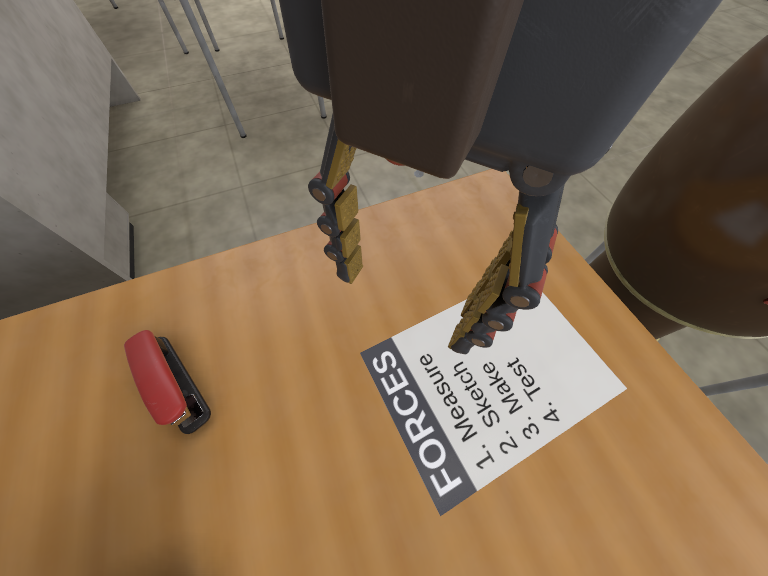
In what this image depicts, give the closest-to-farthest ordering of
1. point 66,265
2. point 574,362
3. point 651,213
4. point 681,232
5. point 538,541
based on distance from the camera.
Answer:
point 538,541 < point 574,362 < point 681,232 < point 651,213 < point 66,265

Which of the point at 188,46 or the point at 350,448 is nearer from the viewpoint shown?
the point at 350,448

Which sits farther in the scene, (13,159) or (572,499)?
(13,159)

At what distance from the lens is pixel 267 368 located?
0.413 metres

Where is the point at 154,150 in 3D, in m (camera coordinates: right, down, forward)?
(-1.377, -0.825, 1.792)

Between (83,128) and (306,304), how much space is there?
159.6cm

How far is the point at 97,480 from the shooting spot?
0.349 m

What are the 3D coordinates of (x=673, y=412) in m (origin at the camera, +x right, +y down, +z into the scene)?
(0.375, 0.161, 0.386)

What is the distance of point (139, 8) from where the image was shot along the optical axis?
2.754m

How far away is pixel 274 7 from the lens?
2.289 m

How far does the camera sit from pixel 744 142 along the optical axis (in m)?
0.368

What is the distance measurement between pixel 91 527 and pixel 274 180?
63.91 inches

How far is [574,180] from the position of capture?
5.498 ft

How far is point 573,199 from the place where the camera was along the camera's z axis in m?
1.606

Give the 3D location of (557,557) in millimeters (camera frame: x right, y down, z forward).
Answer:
(184, 286, 317)

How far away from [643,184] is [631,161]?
1.686 meters

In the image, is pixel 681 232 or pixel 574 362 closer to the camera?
pixel 574 362

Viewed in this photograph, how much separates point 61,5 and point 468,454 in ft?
8.430

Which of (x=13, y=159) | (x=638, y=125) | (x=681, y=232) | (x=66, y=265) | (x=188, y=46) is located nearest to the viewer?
(x=681, y=232)

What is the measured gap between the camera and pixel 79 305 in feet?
1.503

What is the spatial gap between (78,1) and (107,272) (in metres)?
3.648

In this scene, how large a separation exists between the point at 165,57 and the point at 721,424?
3491 mm

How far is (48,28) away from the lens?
1293mm
